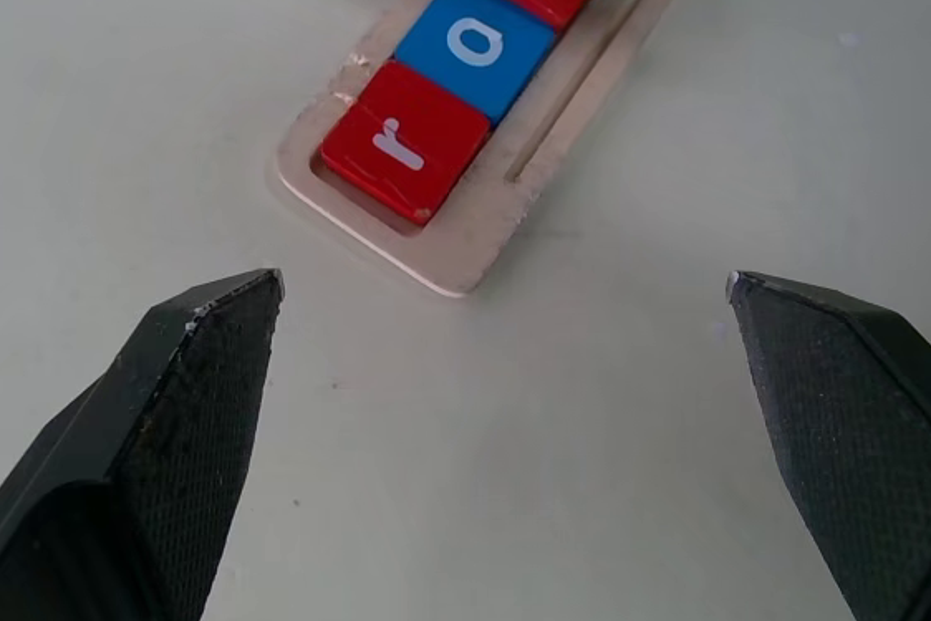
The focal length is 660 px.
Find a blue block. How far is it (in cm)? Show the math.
Location: (474, 43)
Opposite edges: (426, 11), (529, 80)
Apparent size = sqrt((529 - 426)^2 + (80 - 11)^2) = 124 px
Physical size ≈ 3.1 cm
Distance = focal length * physical size / apparent size = 660 * 3.1 / 124 = 16.5 cm
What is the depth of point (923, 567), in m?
0.061
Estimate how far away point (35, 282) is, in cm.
14.8
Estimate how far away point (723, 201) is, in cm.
17.0
